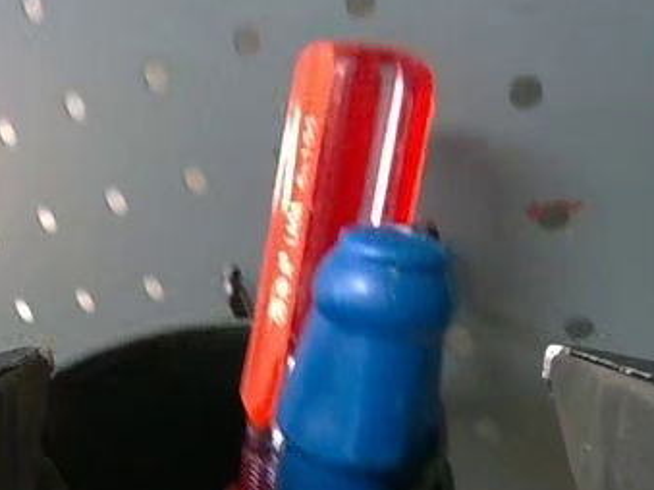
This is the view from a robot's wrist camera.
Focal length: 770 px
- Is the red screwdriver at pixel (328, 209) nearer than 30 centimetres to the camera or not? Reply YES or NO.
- YES
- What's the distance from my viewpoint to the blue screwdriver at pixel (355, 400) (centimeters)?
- 9.7 centimetres
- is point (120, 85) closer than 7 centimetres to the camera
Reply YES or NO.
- NO
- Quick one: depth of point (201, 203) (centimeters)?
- 17.6 centimetres
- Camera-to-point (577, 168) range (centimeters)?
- 14.3 centimetres
